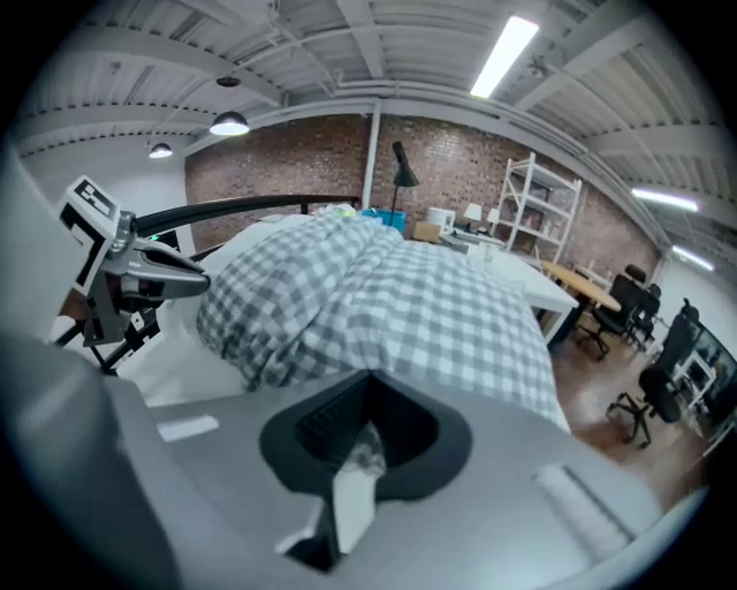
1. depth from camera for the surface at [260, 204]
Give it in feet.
2.9 feet.
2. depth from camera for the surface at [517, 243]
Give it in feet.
8.0 feet.
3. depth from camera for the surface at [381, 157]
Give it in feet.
7.8 feet.
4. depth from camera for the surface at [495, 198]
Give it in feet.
7.4 feet.
